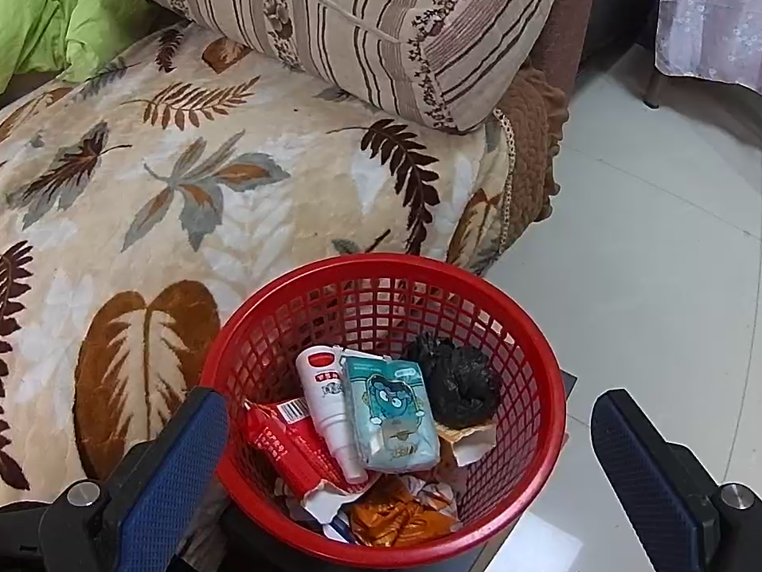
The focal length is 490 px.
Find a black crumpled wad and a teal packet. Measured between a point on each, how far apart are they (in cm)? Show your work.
Black crumpled wad: at (459, 378), depth ≈ 31.7 cm
Teal packet: at (392, 409), depth ≈ 29.6 cm
Gap in the image plane ≈ 4.7 cm
Depth gap = 31.7 - 29.6 = 2.1 cm
Distance = √(gap in the image plane² + depth gap²) = √(4.7² + 2.1²) = 5.1 cm
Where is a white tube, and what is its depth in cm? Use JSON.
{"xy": [328, 405], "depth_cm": 30.1}
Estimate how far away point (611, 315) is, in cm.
88.7
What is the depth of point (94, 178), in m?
0.41
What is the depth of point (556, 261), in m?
0.99
